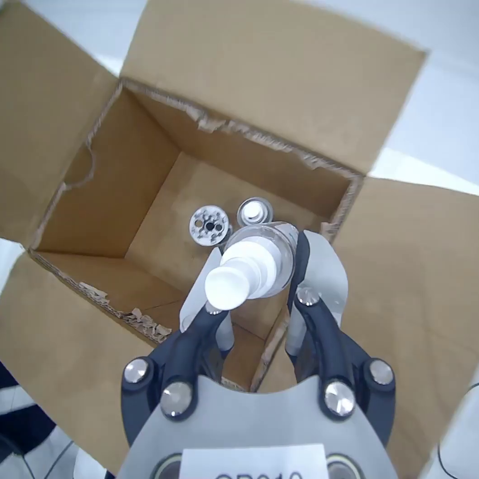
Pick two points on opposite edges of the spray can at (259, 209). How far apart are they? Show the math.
Physical size ≈ 4.4 cm
Opposite edges: (237, 214), (272, 207)
Size in pixels = sqrt((272 - 237)^2 + (214 - 207)^2) = 36 px
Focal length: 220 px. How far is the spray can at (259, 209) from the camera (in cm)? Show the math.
Depth = focal length * physical size / size in pixels = 220 * 4.4 / 36 = 26.9 cm
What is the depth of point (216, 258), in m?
0.112
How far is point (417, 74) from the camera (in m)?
0.188
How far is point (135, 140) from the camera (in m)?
0.304
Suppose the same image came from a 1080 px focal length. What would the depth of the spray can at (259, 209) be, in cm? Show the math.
Depth = focal length * physical size / size in pixels = 1080 * 4.4 / 36 = 132.0 cm
